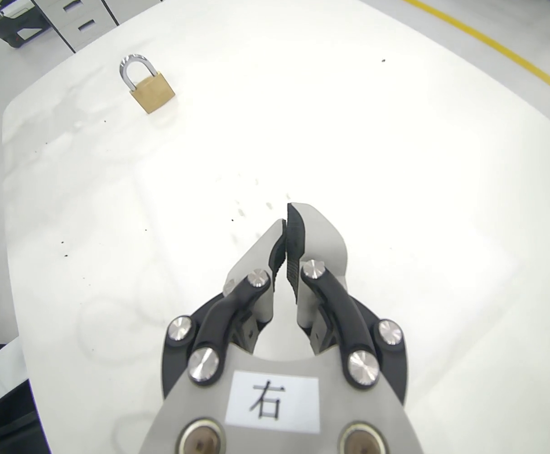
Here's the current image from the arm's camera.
Query: Please report the distance between the lens and the padlock seen at (147, 87).
Result: 24.7 centimetres
Query: Compute the depth of pixel (176, 362) in camera coordinates.
Result: 6.4 centimetres
Query: How much further away from here is pixel (422, 13) than pixel (394, 62)?
Result: 106.9 centimetres
